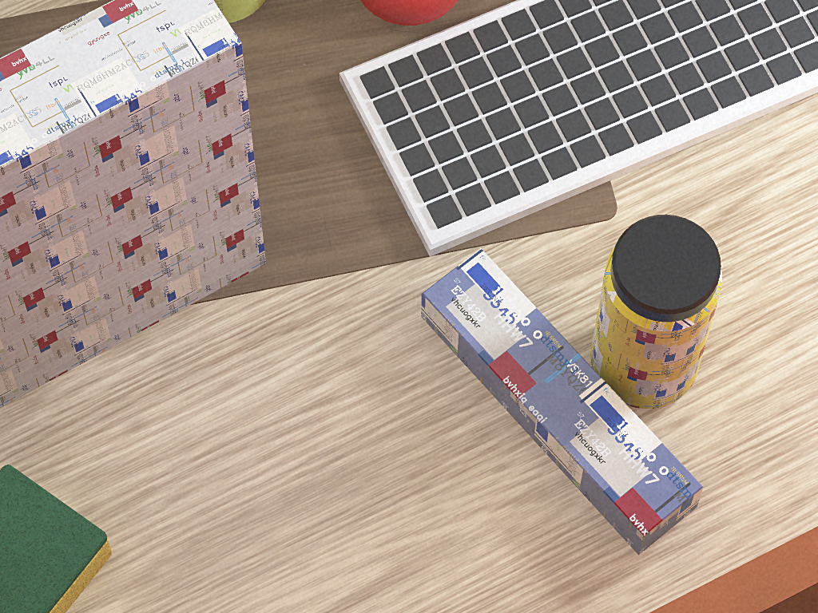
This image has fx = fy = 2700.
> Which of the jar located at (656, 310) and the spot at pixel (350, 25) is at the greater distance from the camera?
spot at pixel (350, 25)
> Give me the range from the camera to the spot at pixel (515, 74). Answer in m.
1.63
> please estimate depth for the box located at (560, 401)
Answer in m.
1.53
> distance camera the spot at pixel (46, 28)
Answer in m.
1.66
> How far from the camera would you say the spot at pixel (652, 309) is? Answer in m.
1.44
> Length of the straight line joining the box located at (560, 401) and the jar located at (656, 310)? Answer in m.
0.12
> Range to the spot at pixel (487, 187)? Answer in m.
1.60
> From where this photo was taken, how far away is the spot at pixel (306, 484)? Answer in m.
1.55
